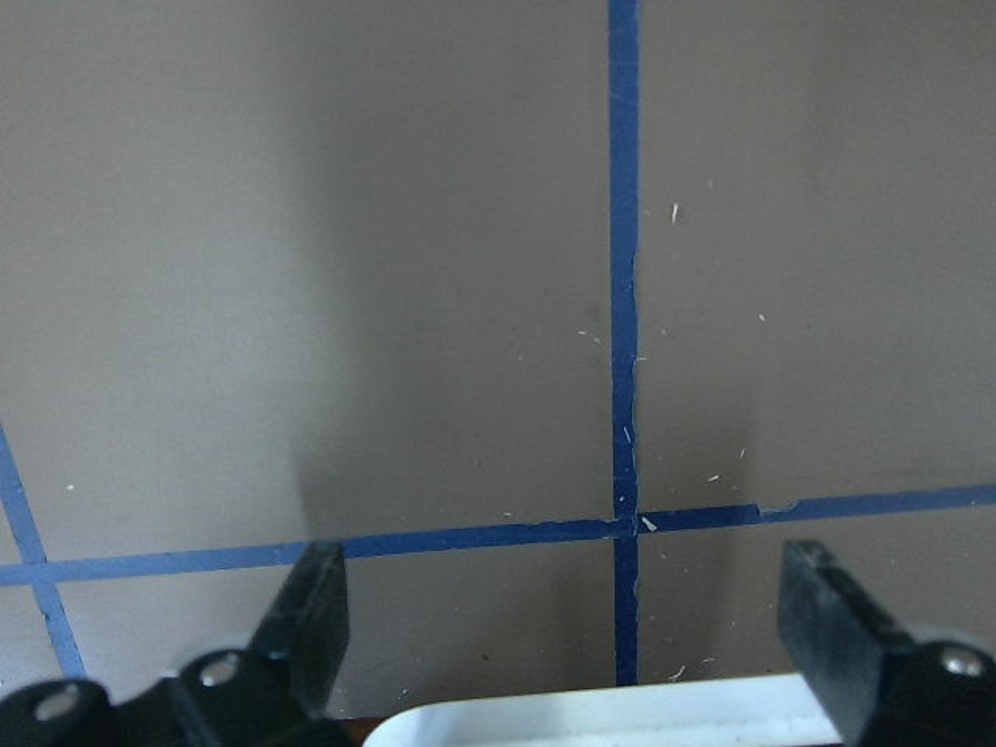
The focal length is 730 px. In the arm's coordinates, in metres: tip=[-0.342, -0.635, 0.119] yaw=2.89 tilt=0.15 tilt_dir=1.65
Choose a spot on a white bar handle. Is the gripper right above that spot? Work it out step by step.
White bar handle: at (623, 718)
Where the gripper would land: (531, 366)
Gap right in the image ≈ 0.011 m
Gap up in the image ≈ -0.025 m
Image right, in the arm's axes = (cos(yaw), sin(yaw)) = (cos(2.89), sin(2.89)) = (-0.969, 0.249)
Image up, in the arm's axes = (-sin(yaw), cos(yaw)) = (-0.249, -0.969)
Move = gap right × image right + gap up × image up = 0.011 × (-0.969, 0.249) + (-0.025) × (-0.249, -0.969) = (-0.004, 0.027) m
Target = tip + move = (-0.342, -0.635) + (-0.004, 0.027) = (-0.346, -0.608) m
Length of the move = √((-0.004)² + 0.027²) = 0.027 m
Lined up (within 0.02 m)? 0.027 ≥ 0.02, so no
